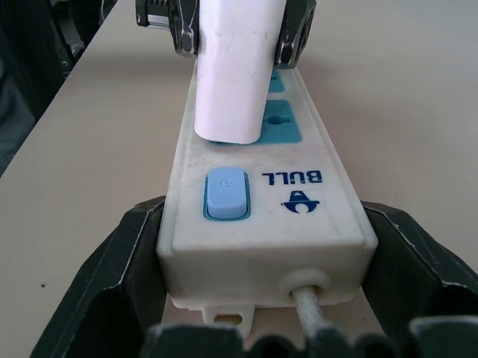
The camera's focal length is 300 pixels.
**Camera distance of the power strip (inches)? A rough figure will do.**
3 in.

